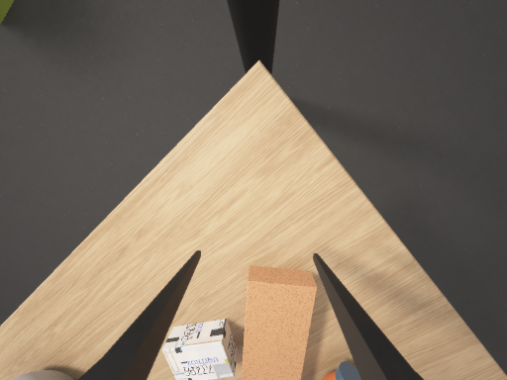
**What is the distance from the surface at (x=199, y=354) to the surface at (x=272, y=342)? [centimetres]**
9

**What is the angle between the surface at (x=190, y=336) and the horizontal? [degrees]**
90

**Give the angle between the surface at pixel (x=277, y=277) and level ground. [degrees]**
90

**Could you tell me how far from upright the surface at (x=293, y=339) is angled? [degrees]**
90

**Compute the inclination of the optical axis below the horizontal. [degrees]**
76

